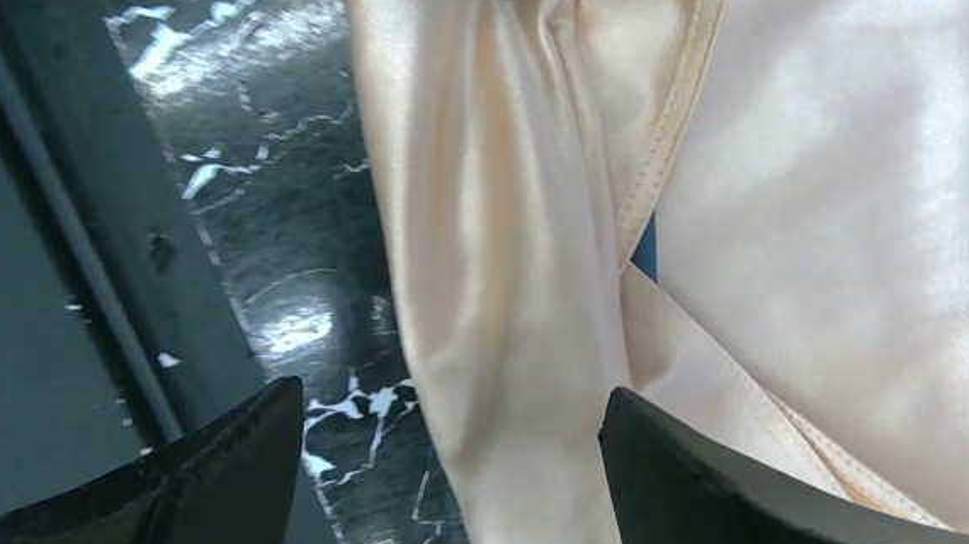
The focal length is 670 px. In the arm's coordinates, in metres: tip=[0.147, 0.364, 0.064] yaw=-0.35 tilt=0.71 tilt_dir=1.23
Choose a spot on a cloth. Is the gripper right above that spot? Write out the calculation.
Cloth: pixel (813, 323)
Spot straight below the gripper: (446, 361)
Error right in the picture: about 0.109 m
Error up in the picture: about 0.008 m
Picture right, in the arm's axes = (cos(yaw), sin(yaw)) = (cos(-0.35), sin(-0.35)) = (0.939, -0.343)
Picture up, in the arm's axes = (-sin(yaw), cos(yaw)) = (0.343, 0.939)
Move = error right * picture right + error up * picture up = 0.109 * (0.939, -0.343) + 0.008 * (0.343, 0.939) = (0.105, -0.030) m
Target = tip + move = (0.147, 0.364) + (0.105, -0.030) = (0.252, 0.334) m
Distance to move = sqrt(0.105^2 + (-0.030)^2) = 0.109 m
Lined up (within 0.02 m)? 0.109 >= 0.02, so no
